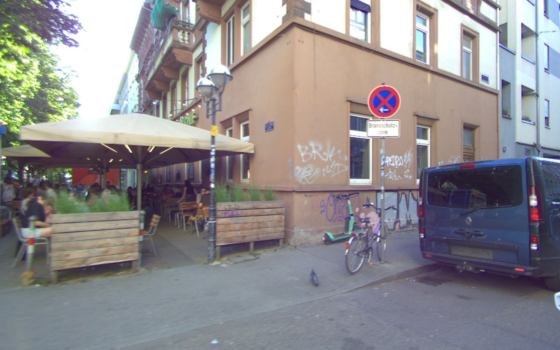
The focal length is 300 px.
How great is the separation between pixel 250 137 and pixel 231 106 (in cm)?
169

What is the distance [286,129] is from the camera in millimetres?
7153

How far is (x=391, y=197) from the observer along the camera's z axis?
29.3 feet

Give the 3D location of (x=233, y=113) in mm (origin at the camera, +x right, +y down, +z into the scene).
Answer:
(-1510, -1900, 9613)

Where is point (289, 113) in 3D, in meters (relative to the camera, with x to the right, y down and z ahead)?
(0.22, -1.38, 7.05)

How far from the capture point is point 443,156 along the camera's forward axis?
34.3 ft

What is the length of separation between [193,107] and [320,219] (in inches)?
372

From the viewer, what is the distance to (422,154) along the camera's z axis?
412 inches

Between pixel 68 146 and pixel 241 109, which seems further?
pixel 68 146

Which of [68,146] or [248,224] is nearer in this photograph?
[248,224]

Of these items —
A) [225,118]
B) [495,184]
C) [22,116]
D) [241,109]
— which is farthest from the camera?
[22,116]

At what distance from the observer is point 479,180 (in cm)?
501

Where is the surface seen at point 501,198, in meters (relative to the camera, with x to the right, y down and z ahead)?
(3.47, 0.36, 4.68)

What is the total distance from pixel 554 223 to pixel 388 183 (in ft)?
14.9

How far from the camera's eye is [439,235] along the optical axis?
5.15 m

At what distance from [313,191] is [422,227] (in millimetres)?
2635

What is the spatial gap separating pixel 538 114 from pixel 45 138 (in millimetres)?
20510

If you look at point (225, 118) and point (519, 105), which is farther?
point (519, 105)

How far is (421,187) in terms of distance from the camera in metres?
5.51

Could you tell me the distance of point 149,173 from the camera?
2267 centimetres

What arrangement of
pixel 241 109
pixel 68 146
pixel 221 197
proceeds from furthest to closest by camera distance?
pixel 68 146 > pixel 241 109 > pixel 221 197

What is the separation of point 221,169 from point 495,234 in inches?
324

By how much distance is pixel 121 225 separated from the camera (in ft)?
16.3
